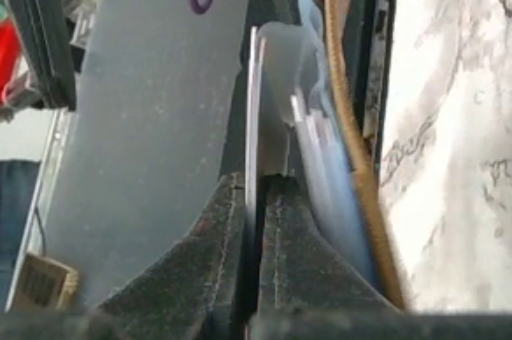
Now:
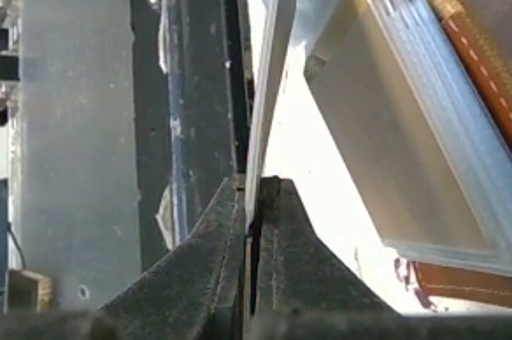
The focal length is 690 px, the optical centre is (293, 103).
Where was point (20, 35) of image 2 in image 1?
[90, 30]
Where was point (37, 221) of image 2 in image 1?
[71, 213]
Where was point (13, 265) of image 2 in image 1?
[30, 249]
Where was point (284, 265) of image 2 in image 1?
on the gripper
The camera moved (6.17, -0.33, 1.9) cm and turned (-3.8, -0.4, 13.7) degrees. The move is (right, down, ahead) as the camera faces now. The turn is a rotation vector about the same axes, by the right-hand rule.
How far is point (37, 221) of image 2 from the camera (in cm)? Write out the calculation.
In image 1: (71, 213)
Lens distortion: small
Corrected for the turn = (71, 213) rotated by (3.8, 0.4, -13.7) degrees = (105, 215)
Disparity in x = 105 - 37 = 68 px
Pixels from centre = 105 - 293 = -188 px
Depth = (focal length · move right - pixels from centre · move ahead) / disparity = (690 · 6.17 - (-188) · 1.9) / 68 = (4257.3 - (-357.2)) / 68 = 4614.5 / 68 = 67.9 cm
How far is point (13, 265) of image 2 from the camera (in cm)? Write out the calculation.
In image 1: (30, 249)
Lens distortion: small
Corrected for the turn = (30, 249) rotated by (3.8, 0.4, -13.7) degrees = (75, 258)
Disparity in x = 75 - 13 = 62 px
Pixels from centre = 75 - 293 = -218 px
Depth = (focal length · move right - pixels from centre · move ahead) / disparity = (690 · 6.17 - (-218) · 1.9) / 62 = (4257.3 - (-414.2)) / 62 = 4671.5 / 62 = 75.3 cm
